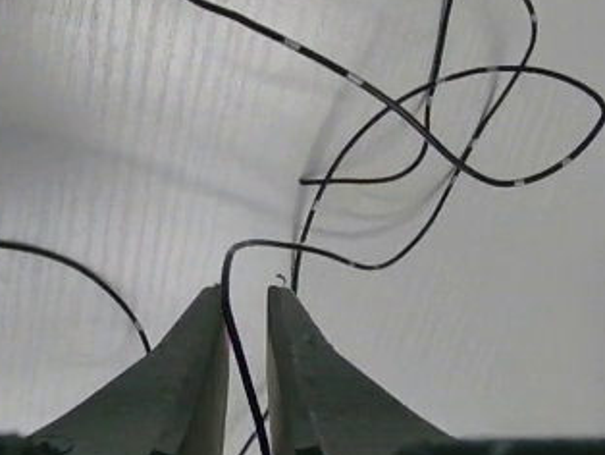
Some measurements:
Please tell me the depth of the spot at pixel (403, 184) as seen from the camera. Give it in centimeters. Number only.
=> 22.9
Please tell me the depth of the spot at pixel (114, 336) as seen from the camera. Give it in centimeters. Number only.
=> 20.6
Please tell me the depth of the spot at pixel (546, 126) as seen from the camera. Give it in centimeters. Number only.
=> 24.5
